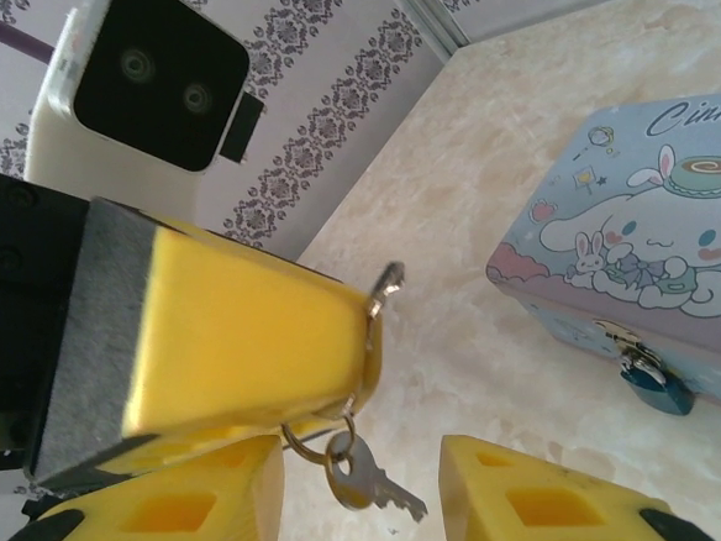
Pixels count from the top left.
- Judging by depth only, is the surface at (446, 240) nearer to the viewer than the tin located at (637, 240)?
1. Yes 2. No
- 2. No
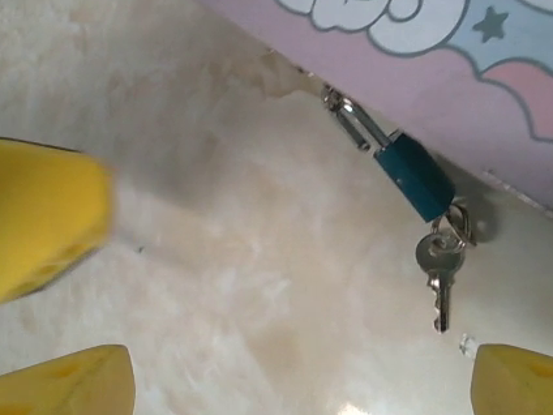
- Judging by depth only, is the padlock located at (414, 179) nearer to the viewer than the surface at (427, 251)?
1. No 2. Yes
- 2. Yes
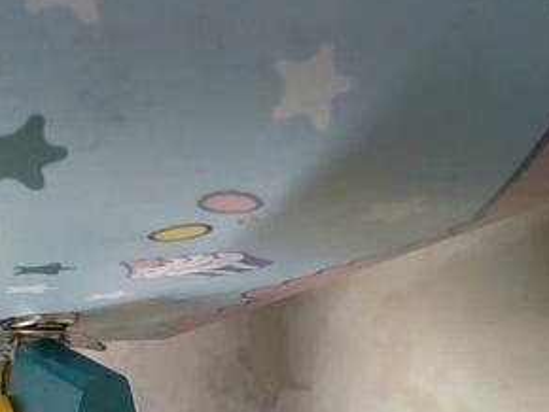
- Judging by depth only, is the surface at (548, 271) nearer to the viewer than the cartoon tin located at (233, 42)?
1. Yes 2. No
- 2. No
